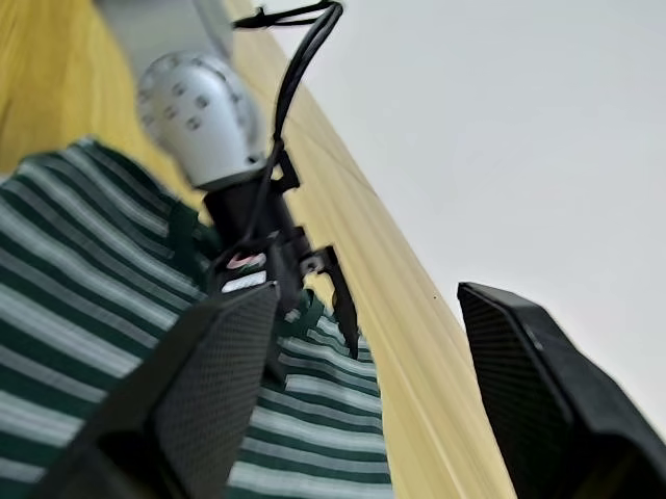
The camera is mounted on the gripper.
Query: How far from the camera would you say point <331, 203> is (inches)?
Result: 24.1 in.
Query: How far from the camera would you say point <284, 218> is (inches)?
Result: 8.8 in.
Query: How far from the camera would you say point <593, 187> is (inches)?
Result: 23.0 in.
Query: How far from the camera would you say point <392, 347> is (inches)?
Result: 17.3 in.
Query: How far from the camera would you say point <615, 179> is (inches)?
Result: 22.3 in.
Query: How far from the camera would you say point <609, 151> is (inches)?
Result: 22.7 in.
